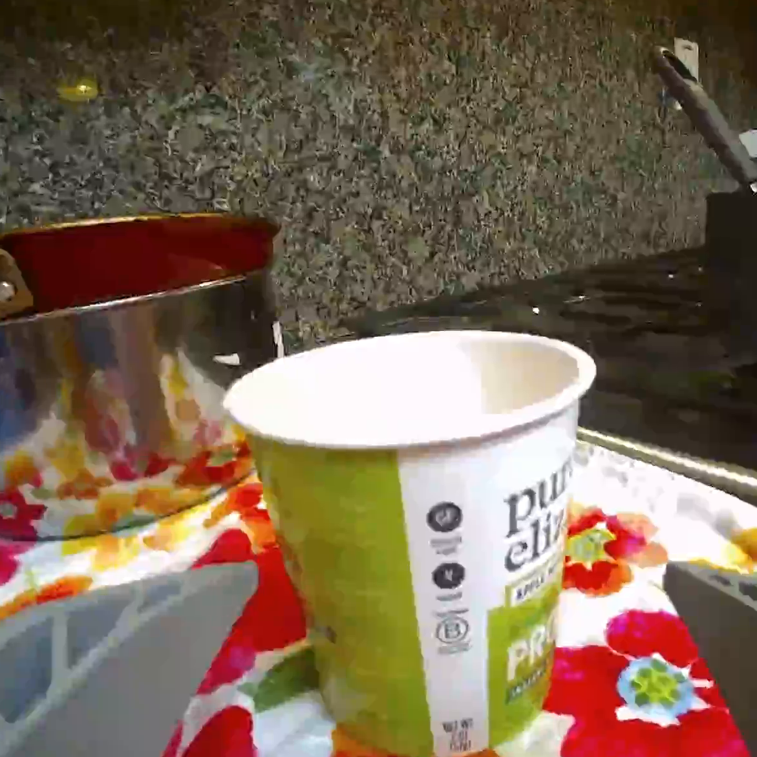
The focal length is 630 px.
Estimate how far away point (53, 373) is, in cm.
23.7
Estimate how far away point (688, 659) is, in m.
0.178
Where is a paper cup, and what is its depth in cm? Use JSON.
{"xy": [416, 459], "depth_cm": 11.8}
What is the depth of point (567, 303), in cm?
58.7
